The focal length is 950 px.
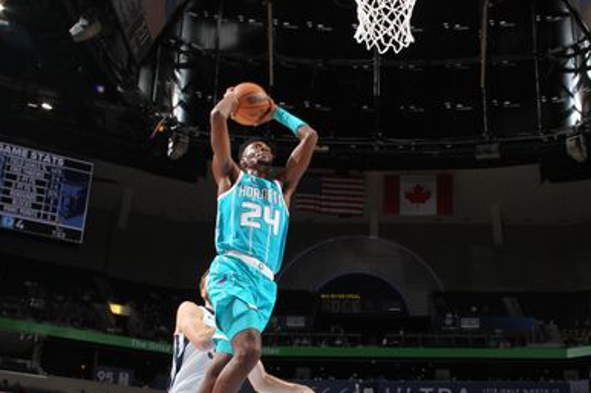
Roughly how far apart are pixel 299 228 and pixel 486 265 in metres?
9.78

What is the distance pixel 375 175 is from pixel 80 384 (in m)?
16.3

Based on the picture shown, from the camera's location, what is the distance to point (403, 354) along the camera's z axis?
42993mm

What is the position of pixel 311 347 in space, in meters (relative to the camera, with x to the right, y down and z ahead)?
(0.74, 6.92, 43.02)

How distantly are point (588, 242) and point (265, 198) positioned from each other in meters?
43.5

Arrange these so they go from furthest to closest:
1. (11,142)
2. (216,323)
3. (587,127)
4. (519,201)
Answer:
(519,201), (11,142), (587,127), (216,323)

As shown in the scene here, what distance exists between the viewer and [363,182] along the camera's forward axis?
41.7 m

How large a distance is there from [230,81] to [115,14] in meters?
12.7

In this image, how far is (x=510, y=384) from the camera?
1625 inches

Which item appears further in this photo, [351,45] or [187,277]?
[187,277]

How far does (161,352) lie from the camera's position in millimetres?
44489

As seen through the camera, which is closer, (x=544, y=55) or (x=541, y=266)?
(x=544, y=55)

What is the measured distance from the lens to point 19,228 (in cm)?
3754

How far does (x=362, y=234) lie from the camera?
1902 inches

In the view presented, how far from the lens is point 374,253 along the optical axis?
47.8 m

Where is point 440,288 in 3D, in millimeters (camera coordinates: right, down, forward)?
(7290, 4626, 47157)

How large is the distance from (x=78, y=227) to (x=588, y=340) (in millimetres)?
23322

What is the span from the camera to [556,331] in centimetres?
4417

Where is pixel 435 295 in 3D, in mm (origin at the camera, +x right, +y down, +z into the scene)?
(7007, 4977, 46815)

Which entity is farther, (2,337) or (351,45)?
(2,337)

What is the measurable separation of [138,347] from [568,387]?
63.8 feet

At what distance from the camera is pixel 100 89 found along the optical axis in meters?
34.8

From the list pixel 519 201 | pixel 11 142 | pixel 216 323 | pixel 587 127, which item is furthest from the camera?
pixel 519 201
